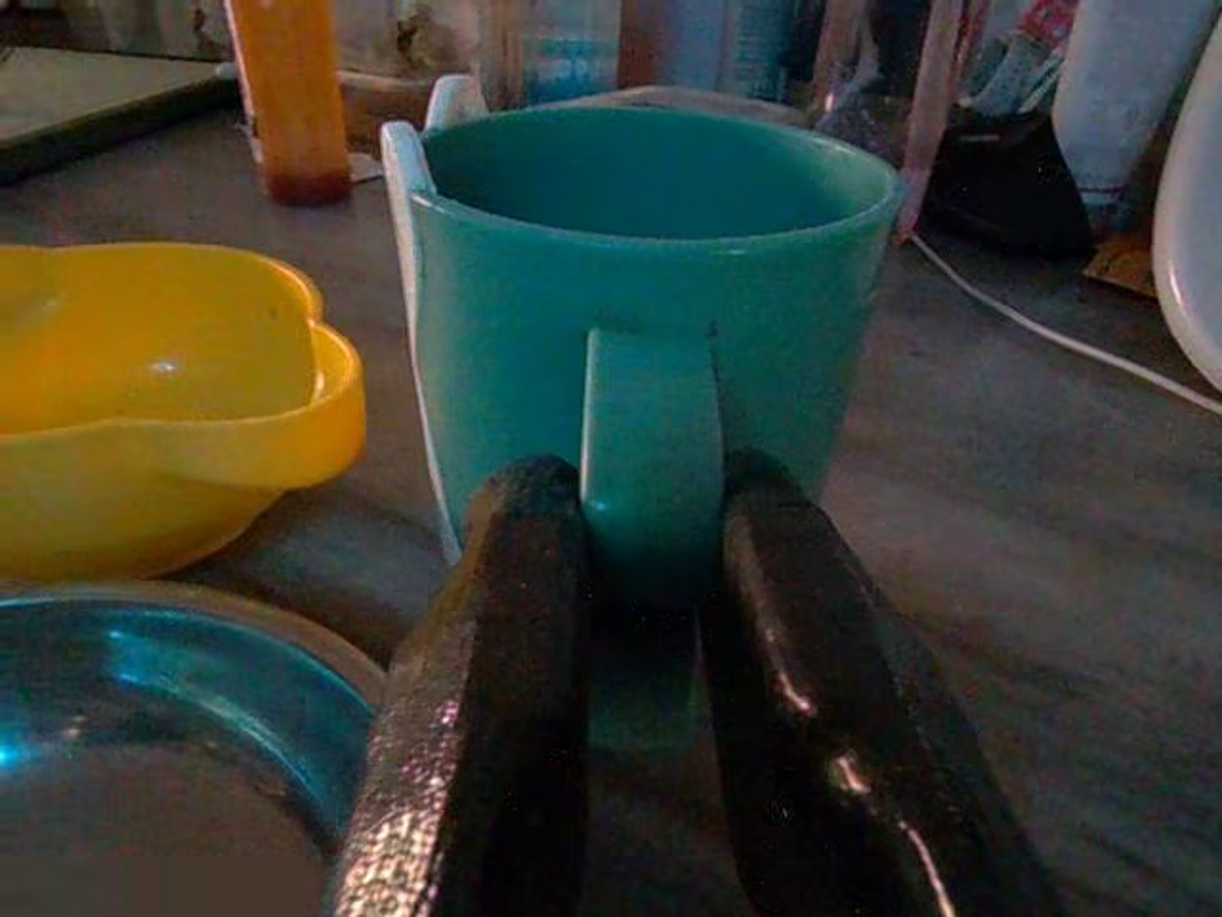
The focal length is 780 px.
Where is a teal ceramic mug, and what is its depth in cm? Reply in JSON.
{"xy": [638, 285], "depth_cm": 9.2}
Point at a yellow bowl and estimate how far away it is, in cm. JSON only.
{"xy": [180, 386], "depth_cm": 21.6}
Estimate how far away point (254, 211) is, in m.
0.41
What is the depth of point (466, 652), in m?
0.06
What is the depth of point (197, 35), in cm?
87.8
